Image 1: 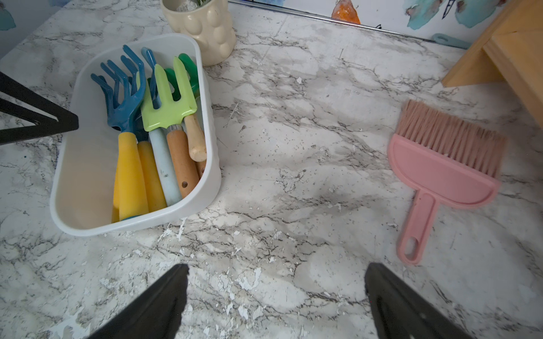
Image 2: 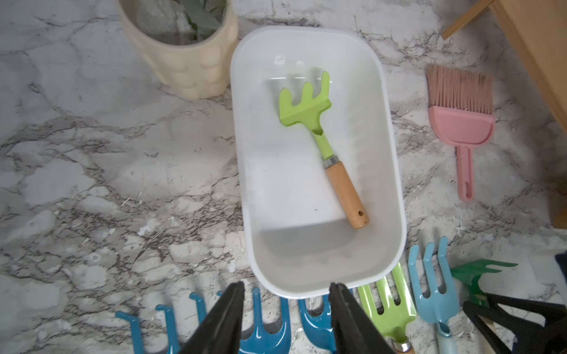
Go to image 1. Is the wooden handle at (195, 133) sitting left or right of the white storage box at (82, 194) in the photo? Right.
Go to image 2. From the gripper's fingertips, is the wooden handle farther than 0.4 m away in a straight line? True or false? False.
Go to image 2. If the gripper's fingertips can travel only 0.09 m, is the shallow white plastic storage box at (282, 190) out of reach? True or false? True.
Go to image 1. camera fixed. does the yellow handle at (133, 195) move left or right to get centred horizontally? Right.
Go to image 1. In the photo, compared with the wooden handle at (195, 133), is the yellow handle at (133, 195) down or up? Down.
